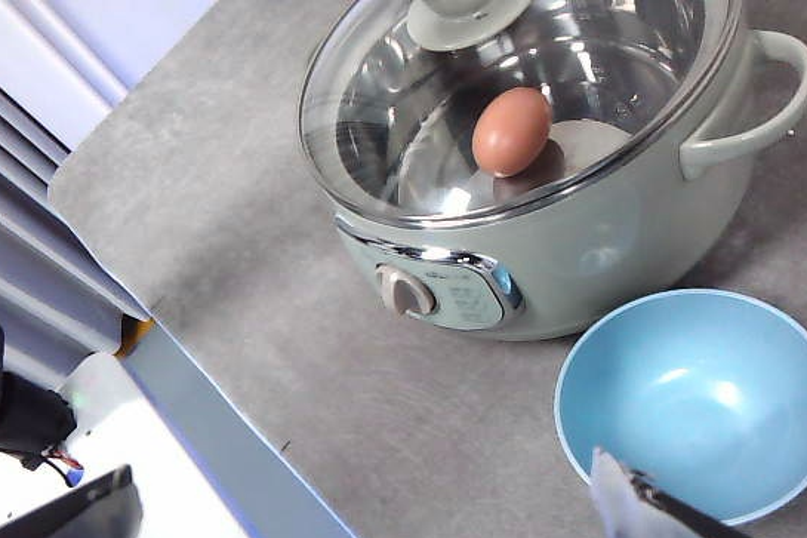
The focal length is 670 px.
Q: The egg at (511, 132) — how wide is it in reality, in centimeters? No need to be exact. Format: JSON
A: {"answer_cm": 4}
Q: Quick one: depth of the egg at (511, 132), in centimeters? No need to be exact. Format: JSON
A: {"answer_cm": 40}
